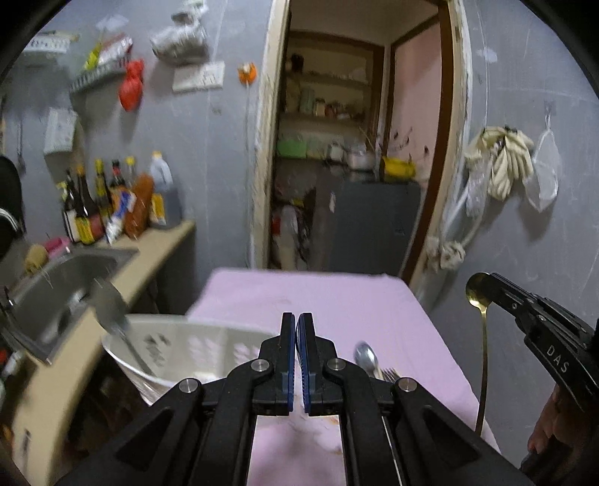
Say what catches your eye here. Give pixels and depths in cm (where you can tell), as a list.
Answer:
- doorway [355, 150]: 131.8 cm
- white perforated holder [179, 344]: 22.2 cm
- gold spoon [483, 337]
- metal utensil [108, 307]: 16.2 cm
- fork [391, 372]: 31.3 cm
- sink [63, 292]

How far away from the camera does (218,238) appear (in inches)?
31.11

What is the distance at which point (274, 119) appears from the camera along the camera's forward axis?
2.125ft

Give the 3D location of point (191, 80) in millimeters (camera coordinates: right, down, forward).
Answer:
(-329, -567, 502)

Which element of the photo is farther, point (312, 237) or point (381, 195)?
point (312, 237)

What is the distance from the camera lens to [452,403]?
24.6cm

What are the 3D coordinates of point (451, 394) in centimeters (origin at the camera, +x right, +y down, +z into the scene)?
(25.3, 21.9, 26.2)

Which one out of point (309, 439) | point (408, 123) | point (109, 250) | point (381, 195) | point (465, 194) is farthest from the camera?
point (408, 123)

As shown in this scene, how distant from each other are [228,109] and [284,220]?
3.763 ft

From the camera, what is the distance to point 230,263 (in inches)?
33.16

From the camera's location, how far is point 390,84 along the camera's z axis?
1352 mm

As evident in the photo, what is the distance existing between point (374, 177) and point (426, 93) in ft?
2.283

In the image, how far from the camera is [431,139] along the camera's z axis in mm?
1006

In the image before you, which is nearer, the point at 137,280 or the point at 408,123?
the point at 137,280

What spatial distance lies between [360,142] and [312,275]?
1802mm

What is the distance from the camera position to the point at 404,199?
1145 millimetres

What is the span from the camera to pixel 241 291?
444 millimetres

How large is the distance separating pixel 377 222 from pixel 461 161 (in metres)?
0.594
